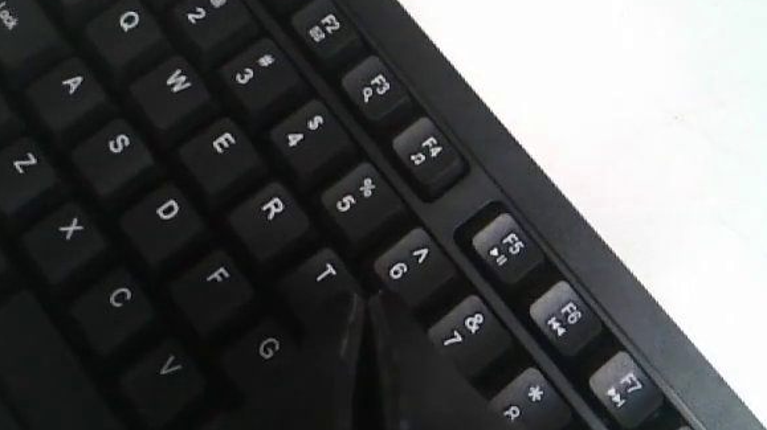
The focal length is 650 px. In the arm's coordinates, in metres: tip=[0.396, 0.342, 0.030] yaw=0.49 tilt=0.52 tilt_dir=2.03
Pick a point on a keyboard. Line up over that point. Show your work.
Keyboard: pixel (203, 135)
Going straight down, the gripper lands at: (359, 362)
Gap right in the image ≈ -0.036 m
Gap up in the image ≈ 0.050 m
Image right, in the arm's axes = (cos(yaw), sin(yaw)) = (cos(0.49), sin(0.49)) = (0.882, 0.471)
Image up, in the arm's axes = (-sin(yaw), cos(yaw)) = (-0.471, 0.882)
Move = gap right × image right + gap up × image up = -0.036 × (0.882, 0.471) + 0.050 × (-0.471, 0.882) = (-0.055, 0.027) m
New position = tip + move = (0.396, 0.342) + (-0.055, 0.027) = (0.341, 0.369) m
Distance to move = √((-0.055)² + 0.027²) = 0.061 m
Lined up already (within 0.02 m)? 0.061 ≥ 0.02, so no
